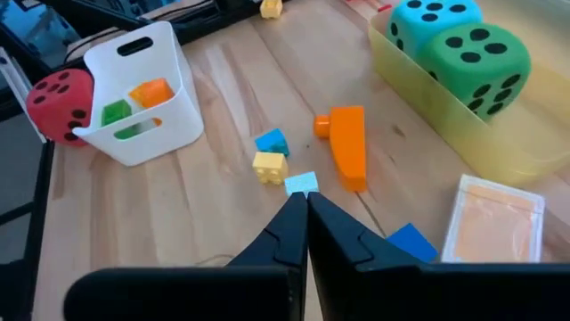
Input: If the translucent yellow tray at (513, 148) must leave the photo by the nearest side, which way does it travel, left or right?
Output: right
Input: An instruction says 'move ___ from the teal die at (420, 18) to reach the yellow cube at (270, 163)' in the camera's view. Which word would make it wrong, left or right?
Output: right
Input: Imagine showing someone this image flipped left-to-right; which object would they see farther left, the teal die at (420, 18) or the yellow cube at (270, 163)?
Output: the teal die
